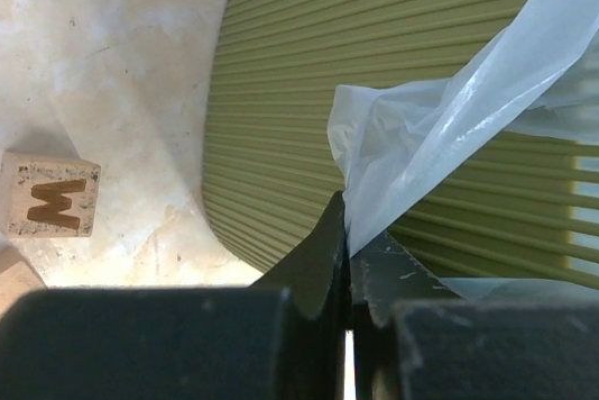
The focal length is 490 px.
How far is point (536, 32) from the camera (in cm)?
11.2
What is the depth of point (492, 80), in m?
0.12
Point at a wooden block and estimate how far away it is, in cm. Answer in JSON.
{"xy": [47, 191], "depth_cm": 18.3}
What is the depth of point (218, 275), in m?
0.27
